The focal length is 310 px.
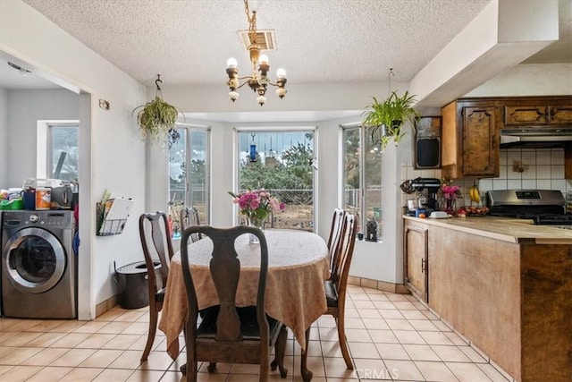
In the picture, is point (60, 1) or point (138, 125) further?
point (138, 125)

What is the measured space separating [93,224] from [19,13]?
5.56ft

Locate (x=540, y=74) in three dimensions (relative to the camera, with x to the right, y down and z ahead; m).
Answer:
(2.64, -1.21, 3.20)

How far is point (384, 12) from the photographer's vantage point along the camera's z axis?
2.20 metres

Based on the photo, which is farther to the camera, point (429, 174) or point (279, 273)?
point (429, 174)

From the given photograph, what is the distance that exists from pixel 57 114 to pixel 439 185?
4.62m

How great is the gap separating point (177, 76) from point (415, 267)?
3318 mm

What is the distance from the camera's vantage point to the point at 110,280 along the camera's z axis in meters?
3.10

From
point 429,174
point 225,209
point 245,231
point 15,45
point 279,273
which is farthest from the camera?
point 225,209

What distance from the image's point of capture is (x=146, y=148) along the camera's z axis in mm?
3793

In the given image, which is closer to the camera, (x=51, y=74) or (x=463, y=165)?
(x=51, y=74)

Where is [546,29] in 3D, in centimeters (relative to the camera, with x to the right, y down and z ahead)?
(170, -105, 200)

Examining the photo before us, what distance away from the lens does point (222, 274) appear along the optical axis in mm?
1417

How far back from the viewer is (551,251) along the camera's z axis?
172cm

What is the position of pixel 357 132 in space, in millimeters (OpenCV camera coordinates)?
(929, -750, 3969)

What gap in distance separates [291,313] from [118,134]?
270cm

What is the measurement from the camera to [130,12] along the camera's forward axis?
2.23 meters

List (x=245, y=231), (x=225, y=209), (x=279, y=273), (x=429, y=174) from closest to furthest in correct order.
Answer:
(x=245, y=231), (x=279, y=273), (x=429, y=174), (x=225, y=209)

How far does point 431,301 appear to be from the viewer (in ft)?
9.40

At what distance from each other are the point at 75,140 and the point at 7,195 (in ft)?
4.01

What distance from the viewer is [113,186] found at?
3143 mm

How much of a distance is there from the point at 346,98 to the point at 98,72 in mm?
2600

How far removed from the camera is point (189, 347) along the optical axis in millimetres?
1482
